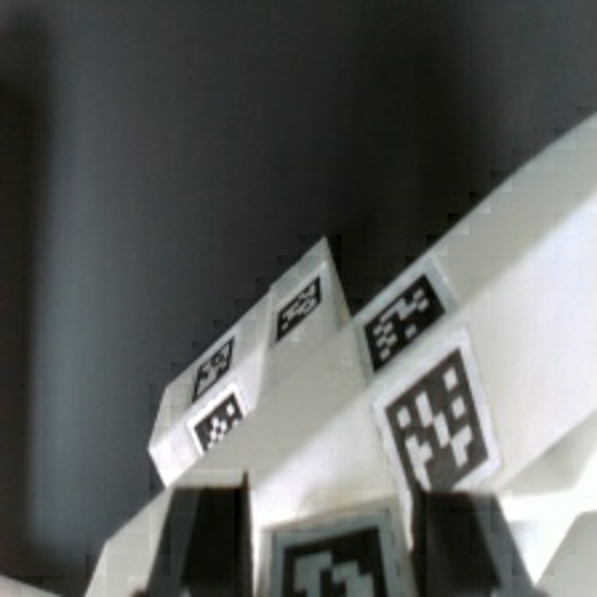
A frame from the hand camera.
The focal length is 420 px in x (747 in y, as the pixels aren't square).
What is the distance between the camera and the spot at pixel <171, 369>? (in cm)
around 21.2 centimetres

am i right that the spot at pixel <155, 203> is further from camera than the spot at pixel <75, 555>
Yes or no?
no

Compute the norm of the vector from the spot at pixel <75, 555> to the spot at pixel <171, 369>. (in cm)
around 8.5 centimetres

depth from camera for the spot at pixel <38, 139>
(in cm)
around 19.3 centimetres

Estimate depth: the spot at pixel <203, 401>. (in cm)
around 17.9 centimetres

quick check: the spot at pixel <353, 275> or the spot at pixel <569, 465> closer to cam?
the spot at pixel <569, 465>

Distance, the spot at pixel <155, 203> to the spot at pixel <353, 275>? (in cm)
around 9.5 centimetres

